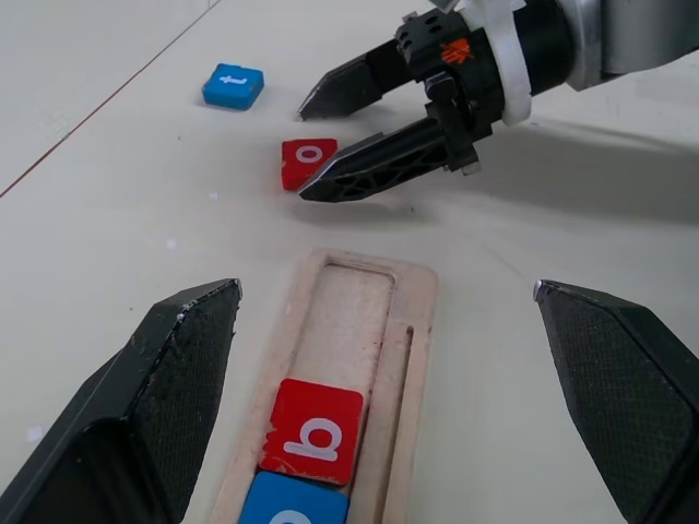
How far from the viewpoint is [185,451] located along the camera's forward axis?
0.072 m

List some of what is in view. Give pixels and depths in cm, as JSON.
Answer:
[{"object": "blue block", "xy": [289, 508], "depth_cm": 13.3}]

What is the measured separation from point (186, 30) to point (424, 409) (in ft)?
1.053

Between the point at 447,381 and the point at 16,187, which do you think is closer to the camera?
the point at 447,381

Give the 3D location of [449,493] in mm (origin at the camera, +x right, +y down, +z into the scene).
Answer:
(34, 78, 145)

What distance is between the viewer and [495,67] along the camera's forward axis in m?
0.180

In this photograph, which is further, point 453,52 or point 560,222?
point 560,222

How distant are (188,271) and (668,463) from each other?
0.180 meters

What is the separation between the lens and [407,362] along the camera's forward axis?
6.67 inches

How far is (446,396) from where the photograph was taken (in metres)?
0.165

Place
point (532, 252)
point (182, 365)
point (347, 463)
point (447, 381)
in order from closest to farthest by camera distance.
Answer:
point (182, 365) < point (347, 463) < point (447, 381) < point (532, 252)

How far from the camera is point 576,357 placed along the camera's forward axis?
0.281 feet

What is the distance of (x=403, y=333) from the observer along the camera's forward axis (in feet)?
0.579

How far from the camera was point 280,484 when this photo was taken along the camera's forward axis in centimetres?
13.8

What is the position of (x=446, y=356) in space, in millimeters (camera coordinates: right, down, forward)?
(39, 38, 175)

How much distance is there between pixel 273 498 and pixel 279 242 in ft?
0.362

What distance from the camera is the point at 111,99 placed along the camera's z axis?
0.884ft

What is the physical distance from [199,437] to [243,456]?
80 mm
